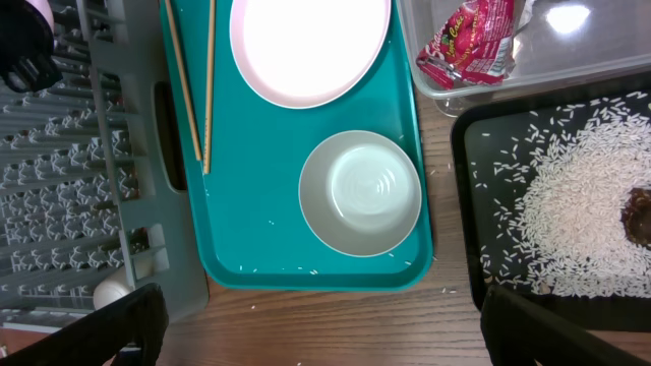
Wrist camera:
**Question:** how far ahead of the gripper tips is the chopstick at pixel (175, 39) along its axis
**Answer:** 38.5 cm

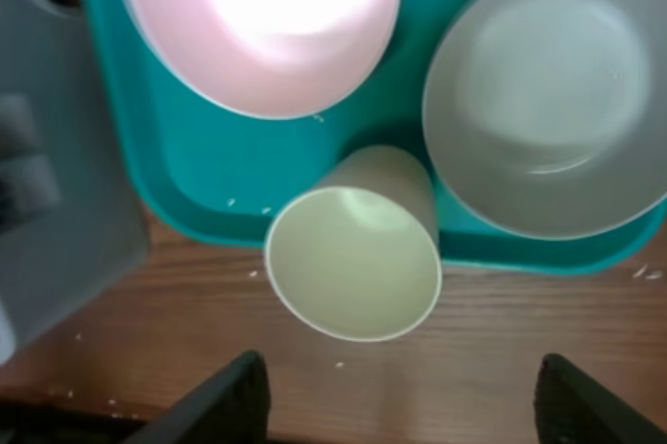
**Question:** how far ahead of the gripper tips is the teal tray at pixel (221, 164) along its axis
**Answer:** 19.7 cm

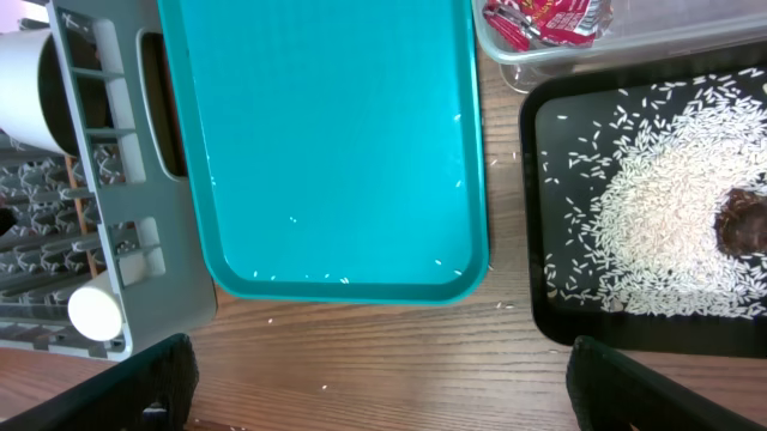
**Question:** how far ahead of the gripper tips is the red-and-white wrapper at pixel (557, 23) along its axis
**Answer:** 14.2 cm

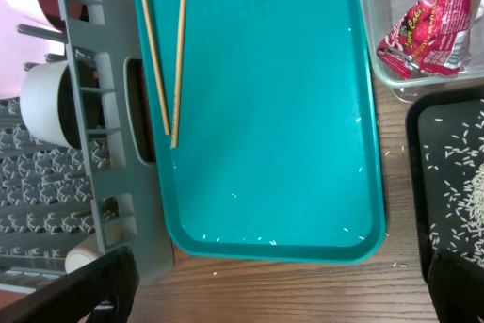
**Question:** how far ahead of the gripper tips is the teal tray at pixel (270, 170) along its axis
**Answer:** 26.1 cm

